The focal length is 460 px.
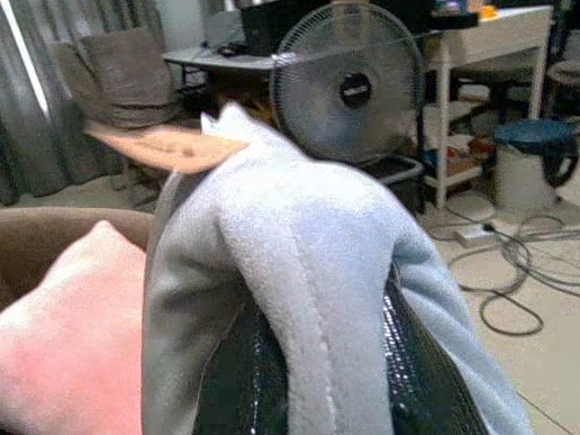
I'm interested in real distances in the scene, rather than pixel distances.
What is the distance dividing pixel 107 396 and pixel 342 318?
0.489 m

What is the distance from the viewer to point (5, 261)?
605 mm

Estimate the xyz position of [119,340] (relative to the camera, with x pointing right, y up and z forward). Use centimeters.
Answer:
(-19.1, -13.7, 50.8)

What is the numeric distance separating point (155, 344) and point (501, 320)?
1.328 metres

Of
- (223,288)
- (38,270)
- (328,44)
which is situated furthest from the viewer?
(328,44)

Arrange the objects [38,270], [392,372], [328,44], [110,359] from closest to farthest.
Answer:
[392,372]
[110,359]
[38,270]
[328,44]

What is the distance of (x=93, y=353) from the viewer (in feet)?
1.620

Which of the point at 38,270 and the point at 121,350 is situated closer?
the point at 121,350

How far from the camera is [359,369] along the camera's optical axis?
0.059 meters

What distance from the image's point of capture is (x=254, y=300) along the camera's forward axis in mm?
70

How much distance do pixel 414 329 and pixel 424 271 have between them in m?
0.038

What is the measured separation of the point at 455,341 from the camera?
104mm

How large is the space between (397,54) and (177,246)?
1.349 m

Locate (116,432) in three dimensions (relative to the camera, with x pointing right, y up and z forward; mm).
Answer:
(-176, -218, 458)

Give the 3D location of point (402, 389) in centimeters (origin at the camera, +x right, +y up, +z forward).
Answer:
(1.4, -2.2, 5.9)

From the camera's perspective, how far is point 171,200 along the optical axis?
0.410 feet

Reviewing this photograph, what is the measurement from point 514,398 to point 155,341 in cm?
8.4

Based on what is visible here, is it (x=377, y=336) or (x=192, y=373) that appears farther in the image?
(x=192, y=373)

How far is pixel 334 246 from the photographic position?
0.067 metres

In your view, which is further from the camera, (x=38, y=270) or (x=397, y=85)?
(x=397, y=85)

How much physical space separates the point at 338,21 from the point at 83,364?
43.54 inches

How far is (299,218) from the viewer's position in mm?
70

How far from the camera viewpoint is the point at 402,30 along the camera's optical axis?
4.307 feet
